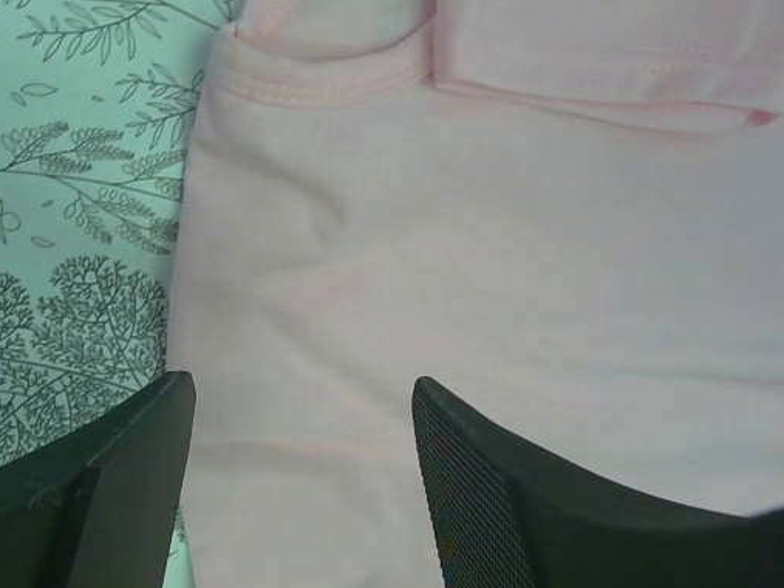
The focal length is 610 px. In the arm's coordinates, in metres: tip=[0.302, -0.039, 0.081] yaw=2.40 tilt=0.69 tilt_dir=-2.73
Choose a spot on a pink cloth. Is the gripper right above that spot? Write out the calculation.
Pink cloth: pixel (410, 206)
Spot straight below the gripper: (239, 320)
Error right in the picture ~ 0.063 m
Error up in the picture ~ 0.038 m
Picture right, in the arm's axes = (cos(yaw), sin(yaw)) = (cos(2.40), sin(2.40)) = (-0.737, 0.675)
Picture up, in the arm's axes = (-sin(yaw), cos(yaw)) = (-0.675, -0.737)
Move = error right * picture right + error up * picture up = 0.063 * (-0.737, 0.675) + 0.038 * (-0.675, -0.737) = (-0.072, 0.015) m
Target = tip + move = (0.302, -0.039) + (-0.072, 0.015) = (0.230, -0.024) m
Length of the move = sqrt((-0.072)**2 + 0.015**2) = 0.074 m
Lined up (within 0.02 m)? 0.074 >= 0.02, so no
